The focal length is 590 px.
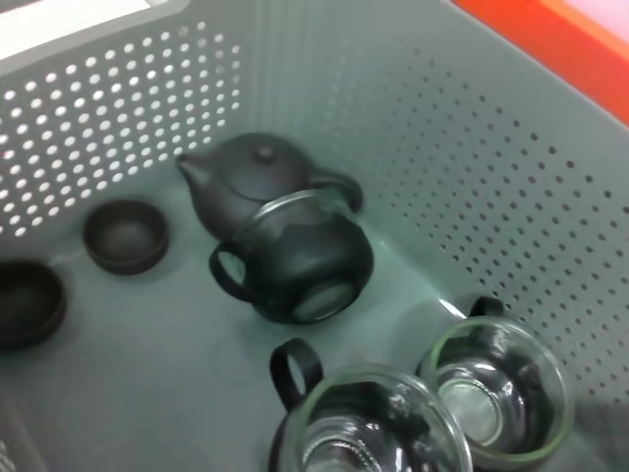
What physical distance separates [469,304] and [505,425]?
71 mm

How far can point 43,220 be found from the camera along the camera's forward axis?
1.061 ft

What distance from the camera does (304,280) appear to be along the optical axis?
0.30m

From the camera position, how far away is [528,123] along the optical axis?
0.871 ft

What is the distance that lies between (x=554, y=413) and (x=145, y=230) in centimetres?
24.9

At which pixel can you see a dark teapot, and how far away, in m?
[257,182], 0.334 m

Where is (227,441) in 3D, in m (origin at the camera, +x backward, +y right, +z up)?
(-0.304, -0.047, -0.103)

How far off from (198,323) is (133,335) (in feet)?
0.12

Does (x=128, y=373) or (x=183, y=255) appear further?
(x=183, y=255)

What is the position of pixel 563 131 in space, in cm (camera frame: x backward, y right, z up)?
(-25.5, 10.3, 4.6)

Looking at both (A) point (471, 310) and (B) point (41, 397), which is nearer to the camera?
(B) point (41, 397)

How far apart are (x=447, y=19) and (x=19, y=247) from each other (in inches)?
9.72

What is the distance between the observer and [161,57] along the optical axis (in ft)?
1.00

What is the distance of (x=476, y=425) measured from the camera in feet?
1.08

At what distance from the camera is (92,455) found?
11.43 inches

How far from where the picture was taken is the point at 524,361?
12.73 inches

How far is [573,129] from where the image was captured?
0.25 meters
